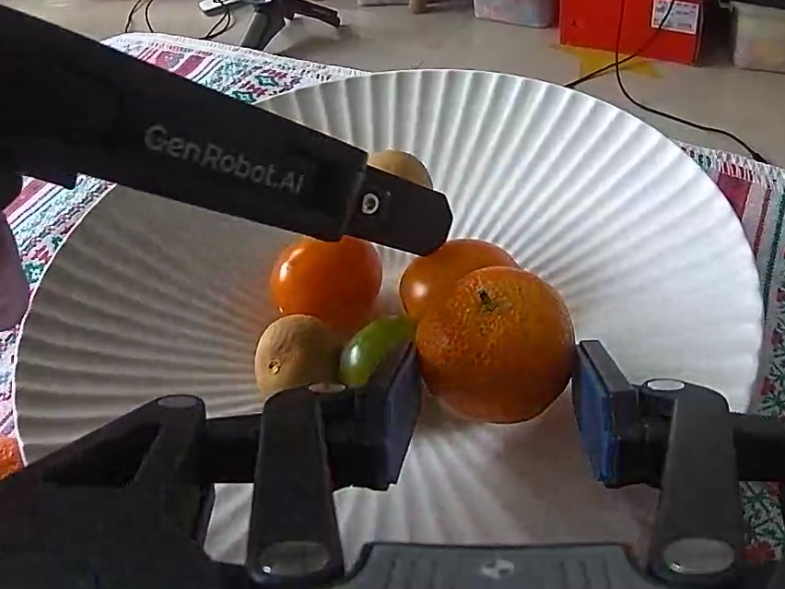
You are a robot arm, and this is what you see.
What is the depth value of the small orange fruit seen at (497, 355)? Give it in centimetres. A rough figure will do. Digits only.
13
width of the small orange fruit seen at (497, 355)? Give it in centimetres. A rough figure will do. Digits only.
3
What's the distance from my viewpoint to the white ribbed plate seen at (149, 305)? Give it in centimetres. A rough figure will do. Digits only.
19
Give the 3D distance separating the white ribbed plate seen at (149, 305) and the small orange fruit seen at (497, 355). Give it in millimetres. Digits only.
126
